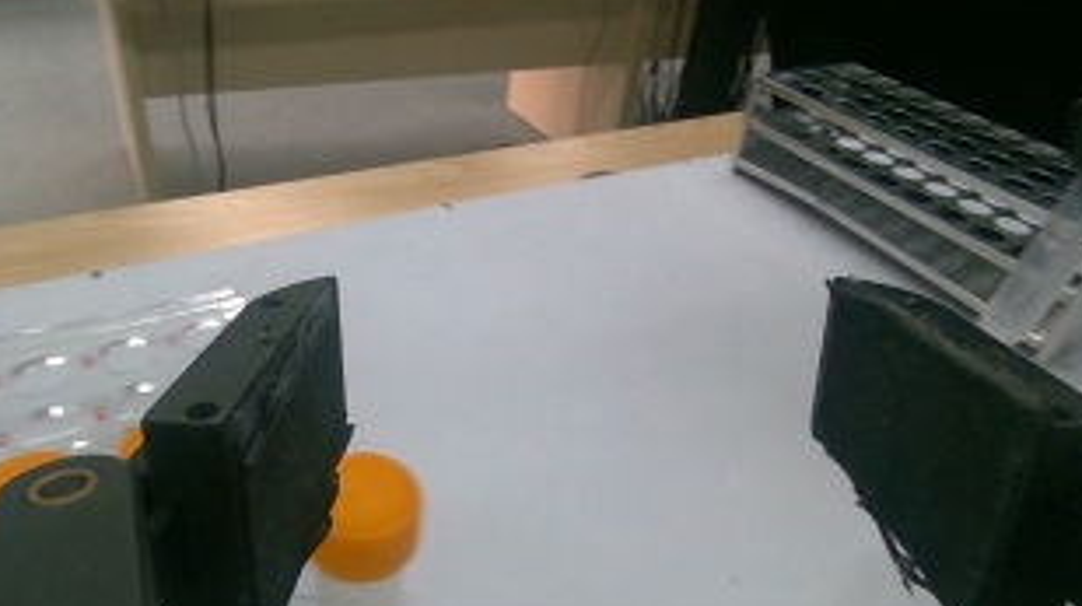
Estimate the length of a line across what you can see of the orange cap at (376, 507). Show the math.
Real size ≈ 2.1 cm
Edge pixels: (357, 580), (389, 462)
Apparent size = √((389 − 357)² + (580 − 462)²) = 122 px
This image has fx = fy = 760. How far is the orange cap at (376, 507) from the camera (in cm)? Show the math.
Distance from the camera = focal length × real size / apparent size = 760 × 2.1 / 122 = 13.1 cm
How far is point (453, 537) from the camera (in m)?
0.272
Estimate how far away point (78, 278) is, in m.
0.375
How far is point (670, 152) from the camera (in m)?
0.619
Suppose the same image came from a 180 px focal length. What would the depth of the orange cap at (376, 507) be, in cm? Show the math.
Distance from the camera = focal length × real size / apparent size = 180 × 2.1 / 122 = 3.1 cm
